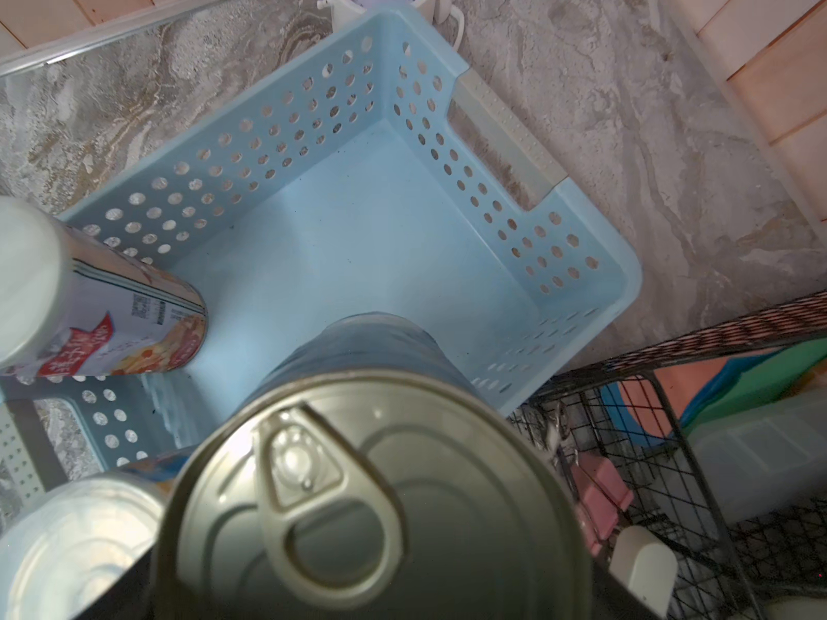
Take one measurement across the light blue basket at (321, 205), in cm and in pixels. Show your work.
Physical size: about 29.5 cm
Edges: (91, 443), (538, 144)
Size in pixels = sqrt((538 - 91)^2 + (443 - 144)^2) = 538 px
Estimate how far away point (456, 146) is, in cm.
23.6
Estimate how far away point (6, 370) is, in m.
0.141
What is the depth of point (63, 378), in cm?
20.1
